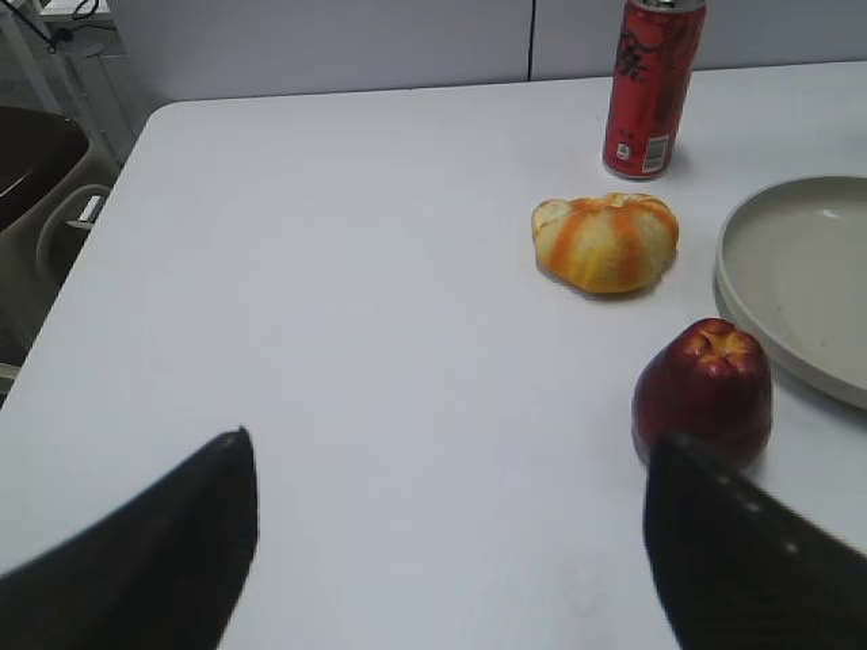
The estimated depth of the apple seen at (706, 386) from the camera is 34.2 cm.
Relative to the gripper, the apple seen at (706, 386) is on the right.
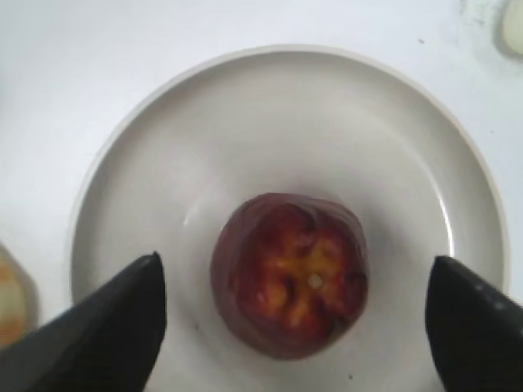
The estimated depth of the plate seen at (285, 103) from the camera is 26.0 cm.
